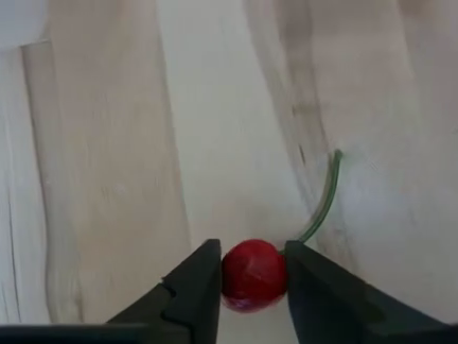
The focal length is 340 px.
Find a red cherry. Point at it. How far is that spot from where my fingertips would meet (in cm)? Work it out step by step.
Where the fingertips would meet: at (252, 254), depth ≈ 11.0 cm
Red cherry: at (252, 264), depth ≈ 10.4 cm
Forward = object depth − fingertip depth = 10.4 − 11.0 = -0.6 cm
Right of the fingertips ≈ -0.1 cm
Down from the fingertips ≈ 0.2 cm
Total distance = √(forward² + right² + down²) = √((-0.6)² + (-0.1)² + 0.2²) = 0.6 cm
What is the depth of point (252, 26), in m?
0.130
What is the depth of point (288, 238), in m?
0.122
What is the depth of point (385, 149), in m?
0.122
